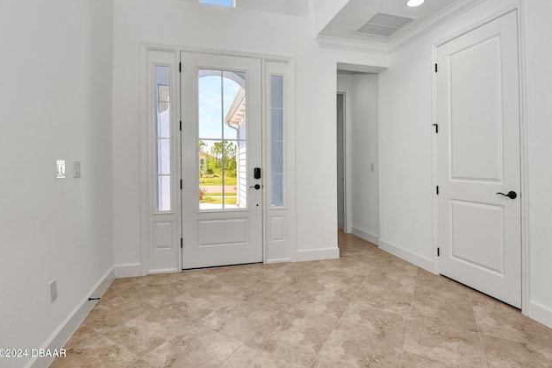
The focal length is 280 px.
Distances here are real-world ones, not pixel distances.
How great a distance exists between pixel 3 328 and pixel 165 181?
1926 millimetres

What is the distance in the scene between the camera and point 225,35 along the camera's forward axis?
319cm

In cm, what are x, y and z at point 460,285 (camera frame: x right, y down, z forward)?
(179, 99, 275)

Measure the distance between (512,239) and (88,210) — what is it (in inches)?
137

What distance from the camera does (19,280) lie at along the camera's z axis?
142 cm

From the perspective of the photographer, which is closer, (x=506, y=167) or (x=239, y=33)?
(x=506, y=167)

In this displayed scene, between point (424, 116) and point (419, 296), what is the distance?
1.90m

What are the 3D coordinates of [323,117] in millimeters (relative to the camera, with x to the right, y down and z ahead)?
(590, -827, 3521)

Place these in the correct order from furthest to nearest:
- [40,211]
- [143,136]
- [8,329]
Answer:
1. [143,136]
2. [40,211]
3. [8,329]

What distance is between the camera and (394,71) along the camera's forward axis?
3.63 meters

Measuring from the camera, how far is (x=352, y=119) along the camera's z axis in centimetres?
483

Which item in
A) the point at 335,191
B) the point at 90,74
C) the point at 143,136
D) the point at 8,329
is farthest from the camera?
the point at 335,191

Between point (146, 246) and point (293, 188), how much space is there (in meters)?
1.77

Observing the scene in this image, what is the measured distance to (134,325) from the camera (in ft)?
6.75

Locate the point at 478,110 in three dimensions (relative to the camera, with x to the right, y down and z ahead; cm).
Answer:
(183, -66, 254)

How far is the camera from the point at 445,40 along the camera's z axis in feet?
9.38

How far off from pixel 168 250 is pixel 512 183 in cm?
328

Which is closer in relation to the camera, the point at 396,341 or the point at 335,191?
the point at 396,341

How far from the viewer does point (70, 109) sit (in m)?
1.99

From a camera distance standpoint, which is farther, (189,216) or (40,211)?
(189,216)

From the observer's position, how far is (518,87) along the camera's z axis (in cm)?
222

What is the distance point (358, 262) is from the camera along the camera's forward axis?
3.43 m

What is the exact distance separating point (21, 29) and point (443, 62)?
338cm
